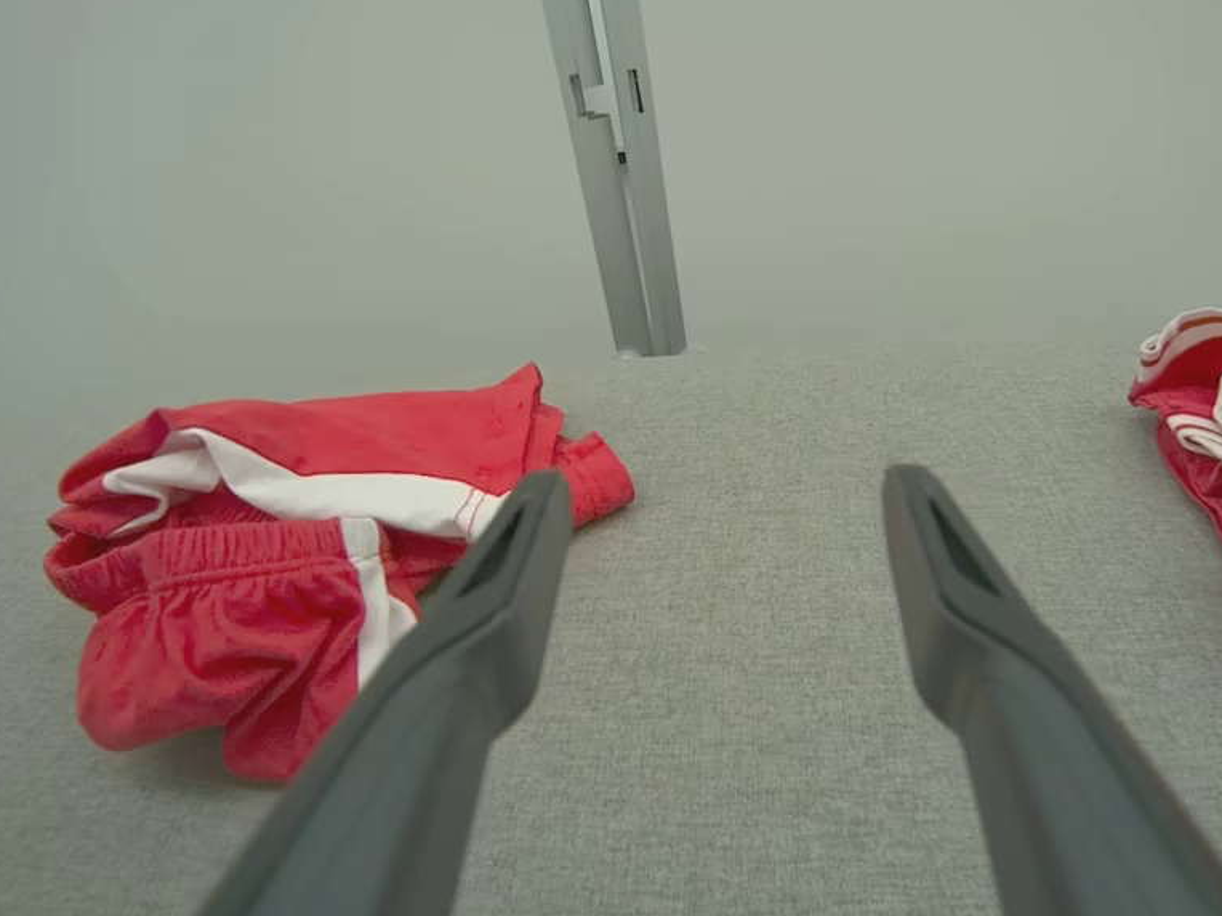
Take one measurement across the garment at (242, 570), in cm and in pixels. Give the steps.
Real size ≈ 18.0 cm
Opposite edges: (77, 704), (465, 391)
Size in the image = √((465 - 77)² + (704 - 391)²) = 499 px
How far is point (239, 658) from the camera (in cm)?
21.9
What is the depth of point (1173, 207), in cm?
67.8
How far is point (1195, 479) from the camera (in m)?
0.292
